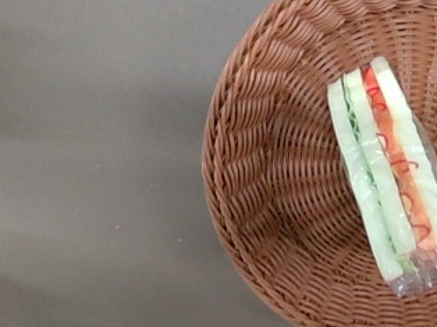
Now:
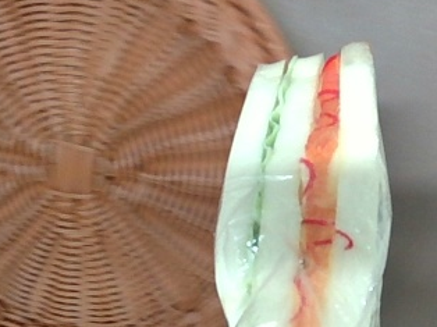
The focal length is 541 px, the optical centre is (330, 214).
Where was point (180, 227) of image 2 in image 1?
out of view
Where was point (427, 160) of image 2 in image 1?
out of view
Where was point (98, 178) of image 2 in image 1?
hidden
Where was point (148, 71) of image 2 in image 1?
out of view
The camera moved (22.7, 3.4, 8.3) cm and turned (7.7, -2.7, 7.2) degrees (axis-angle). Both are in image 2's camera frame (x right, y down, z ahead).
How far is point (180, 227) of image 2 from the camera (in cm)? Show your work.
In image 1: out of view, so can't triangulate
Depth ≈ 32.7 cm
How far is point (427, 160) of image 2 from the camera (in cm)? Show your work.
In image 1: out of view, so can't triangulate
Depth ≈ 32.9 cm
